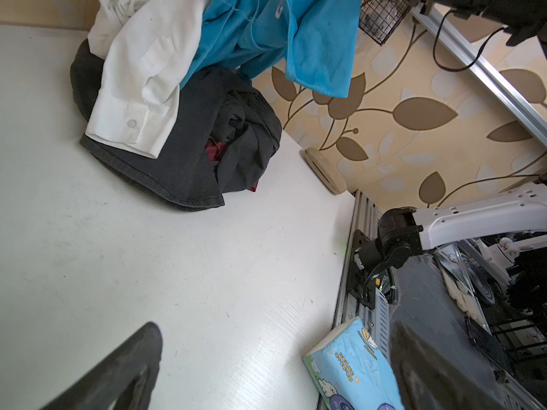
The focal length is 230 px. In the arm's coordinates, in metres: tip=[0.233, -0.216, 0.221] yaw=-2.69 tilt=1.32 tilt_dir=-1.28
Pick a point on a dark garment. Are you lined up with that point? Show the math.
Dark garment: at (226, 113)
Spot straight below the gripper: (161, 408)
Gap right in the picture ~ -0.036 m, after correcting for the viewing angle (in raw pixels, the point is right of the landing spot)
Gap up in the picture ~ 0.352 m
Picture right, in the arm's axes = (cos(yaw), sin(yaw)) = (cos(-2.69), sin(-2.69)) = (-0.900, -0.436)
Picture up, in the arm's axes = (-sin(yaw), cos(yaw)) = (0.436, -0.900)
Move = gap right * picture right + gap up * picture up = -0.036 * (-0.900, -0.436) + 0.352 * (0.436, -0.900) = (0.186, -0.301) m
New position = tip + move = (0.233, -0.216) + (0.186, -0.301) = (0.419, -0.517) m
Length of the move = sqrt(0.186**2 + (-0.301)**2) = 0.354 m
Lined up (within 0.02 m)? 0.354 >= 0.02, so no
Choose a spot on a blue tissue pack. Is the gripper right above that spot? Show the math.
Blue tissue pack: at (346, 363)
Spot straight below the gripper: (161, 408)
Gap right in the picture ~ 0.199 m
Gap up in the picture ~ 0.046 m
Picture right, in the arm's axes = (cos(yaw), sin(yaw)) = (cos(-2.69), sin(-2.69)) = (-0.900, -0.436)
Picture up, in the arm's axes = (-sin(yaw), cos(yaw)) = (0.436, -0.900)
Move = gap right * picture right + gap up * picture up = 0.199 * (-0.900, -0.436) + 0.046 * (0.436, -0.900) = (-0.159, -0.128) m
New position = tip + move = (0.233, -0.216) + (-0.159, -0.128) = (0.074, -0.344) m
Length of the move = sqrt((-0.159)**2 + (-0.128)**2) = 0.204 m
Lined up (within 0.02 m)? 0.204 >= 0.02, so no
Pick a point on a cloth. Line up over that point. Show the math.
Cloth: at (146, 39)
Spot straight below the gripper: (161, 408)
Gap right in the picture ~ -0.164 m
Gap up in the picture ~ 0.326 m
Picture right, in the arm's axes = (cos(yaw), sin(yaw)) = (cos(-2.69), sin(-2.69)) = (-0.900, -0.436)
Picture up, in the arm's axes = (-sin(yaw), cos(yaw)) = (0.436, -0.900)
Move = gap right * picture right + gap up * picture up = -0.164 * (-0.900, -0.436) + 0.326 * (0.436, -0.900) = (0.290, -0.222) m
New position = tip + move = (0.233, -0.216) + (0.290, -0.222) = (0.523, -0.438) m
Length of the move = sqrt(0.290**2 + (-0.222)**2) = 0.365 m
Already lined up (within 0.02 m)? 0.365 >= 0.02, so no
